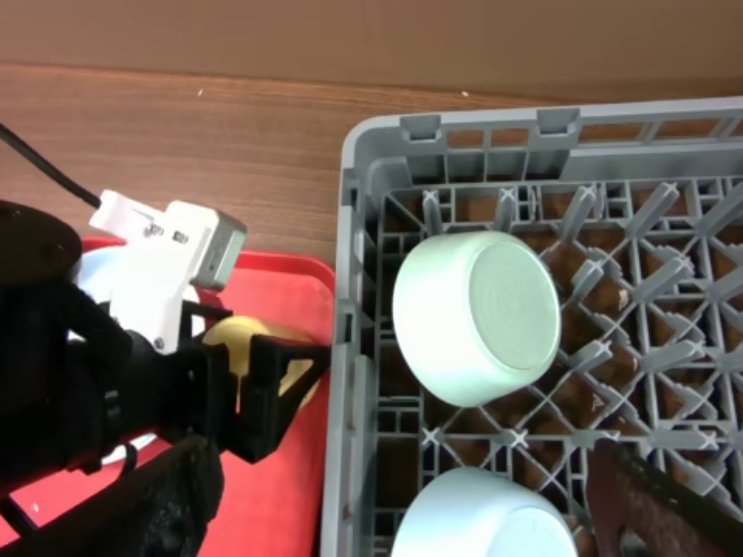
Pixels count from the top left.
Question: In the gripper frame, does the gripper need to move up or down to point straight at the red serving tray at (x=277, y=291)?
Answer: To aim directly at the red serving tray at (x=277, y=291), the end effector must shift, in its own frame, down.

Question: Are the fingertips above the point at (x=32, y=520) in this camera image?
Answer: Yes.

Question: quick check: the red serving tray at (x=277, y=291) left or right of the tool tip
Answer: To grasp the red serving tray at (x=277, y=291), the jaws have to slide left.

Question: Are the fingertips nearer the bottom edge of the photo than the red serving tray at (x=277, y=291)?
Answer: Yes.

